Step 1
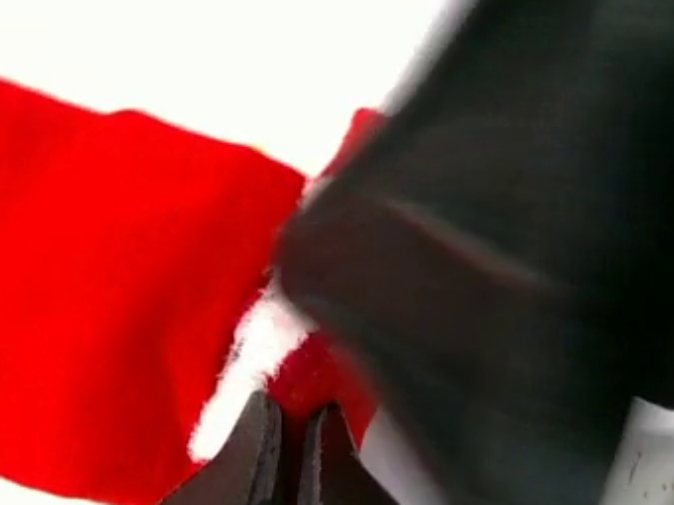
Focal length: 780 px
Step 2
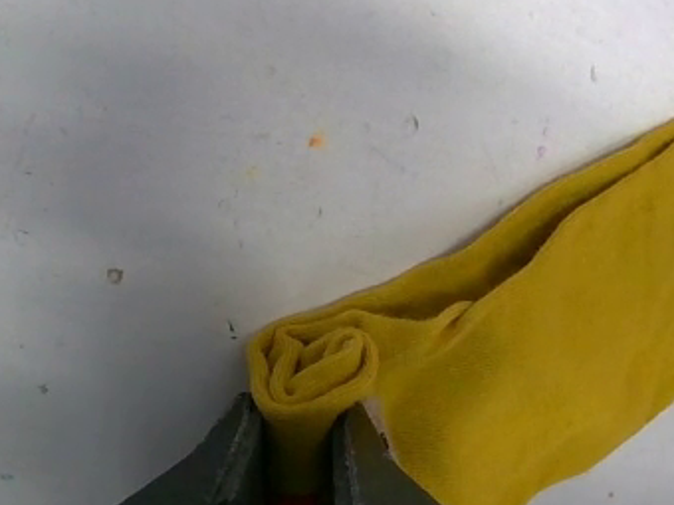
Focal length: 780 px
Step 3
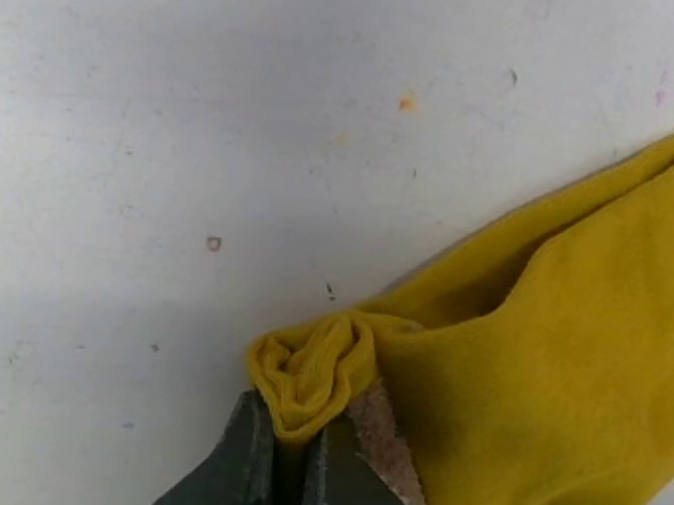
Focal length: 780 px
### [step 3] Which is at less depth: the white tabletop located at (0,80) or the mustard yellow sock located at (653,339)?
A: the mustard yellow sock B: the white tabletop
B

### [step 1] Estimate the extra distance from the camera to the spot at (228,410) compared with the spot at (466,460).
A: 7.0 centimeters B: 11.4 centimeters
A

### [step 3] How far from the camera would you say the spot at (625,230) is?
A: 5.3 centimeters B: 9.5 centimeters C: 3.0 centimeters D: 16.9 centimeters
D

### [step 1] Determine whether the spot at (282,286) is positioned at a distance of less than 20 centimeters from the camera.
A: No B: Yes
B

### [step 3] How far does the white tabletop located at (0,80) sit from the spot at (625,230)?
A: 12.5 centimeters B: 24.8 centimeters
A

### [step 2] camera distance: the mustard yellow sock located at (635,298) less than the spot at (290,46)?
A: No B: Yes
A

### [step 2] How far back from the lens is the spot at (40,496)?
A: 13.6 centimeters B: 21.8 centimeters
A

